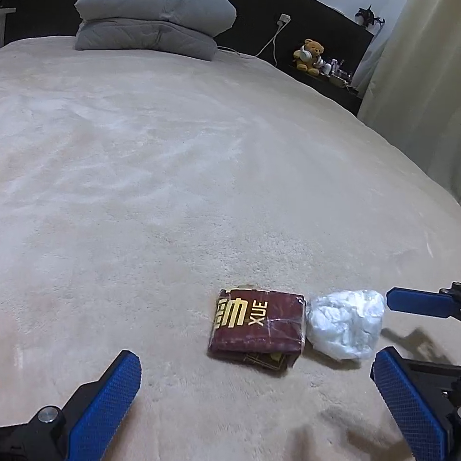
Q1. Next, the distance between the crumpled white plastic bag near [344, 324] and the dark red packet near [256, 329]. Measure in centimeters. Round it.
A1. 6 cm.

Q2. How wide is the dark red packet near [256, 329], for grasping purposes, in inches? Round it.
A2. 2 in.

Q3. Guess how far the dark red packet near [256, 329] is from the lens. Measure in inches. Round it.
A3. 7 in.

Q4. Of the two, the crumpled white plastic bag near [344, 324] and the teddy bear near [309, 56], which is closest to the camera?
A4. The crumpled white plastic bag.

